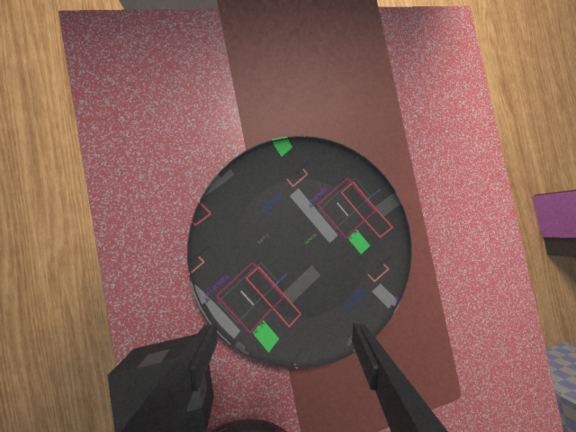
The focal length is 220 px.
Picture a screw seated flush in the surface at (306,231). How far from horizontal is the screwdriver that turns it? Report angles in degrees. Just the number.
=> 90
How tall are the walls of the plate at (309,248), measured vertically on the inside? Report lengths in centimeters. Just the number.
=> 1.9
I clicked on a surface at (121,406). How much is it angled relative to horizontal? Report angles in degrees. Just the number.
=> 0
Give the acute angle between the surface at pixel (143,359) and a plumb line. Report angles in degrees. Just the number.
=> 0
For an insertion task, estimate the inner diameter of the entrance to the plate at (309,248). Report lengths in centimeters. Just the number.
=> 24.7
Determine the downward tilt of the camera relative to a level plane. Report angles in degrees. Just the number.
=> 80
